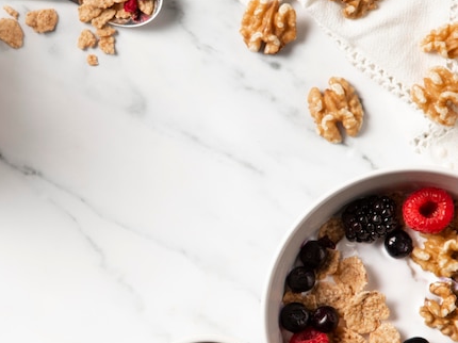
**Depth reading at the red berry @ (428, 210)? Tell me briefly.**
Its depth is about 26.5 inches.

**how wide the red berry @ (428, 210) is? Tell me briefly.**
My estimate is 0.8 inches.

